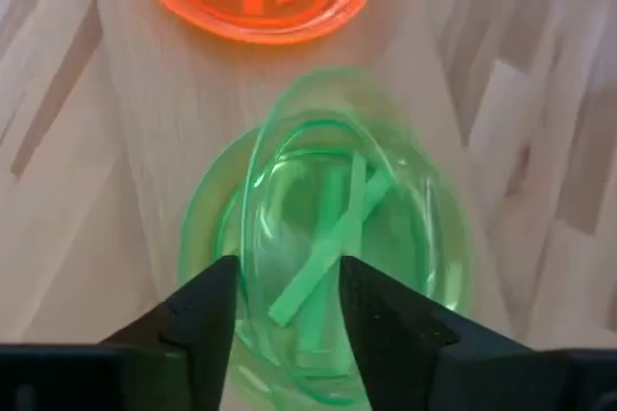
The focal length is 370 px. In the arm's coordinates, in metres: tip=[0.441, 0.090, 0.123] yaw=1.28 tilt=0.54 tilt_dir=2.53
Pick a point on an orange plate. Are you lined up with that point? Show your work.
Orange plate: pixel (269, 22)
Going straight down, the gripper lands at: (251, 272)
Gap right in the picture ~ 0.009 m
Gap up in the picture ~ 0.135 m
Picture right, in the arm's axes = (cos(yaw), sin(yaw)) = (cos(1.28), sin(1.28)) = (0.287, 0.958)
Picture up, in the arm's axes = (-sin(yaw), cos(yaw)) = (-0.958, 0.287)
Move = gap right * picture right + gap up * picture up = 0.009 * (0.287, 0.958) + 0.135 * (-0.958, 0.287) = (-0.127, 0.047) m
Goal = tip + move = (0.441, 0.090) + (-0.127, 0.047) = (0.314, 0.137) m
Length of the move = sqrt((-0.127)**2 + 0.047**2) = 0.135 m
Lined up (within 0.02 m)? 0.135 >= 0.02, so no
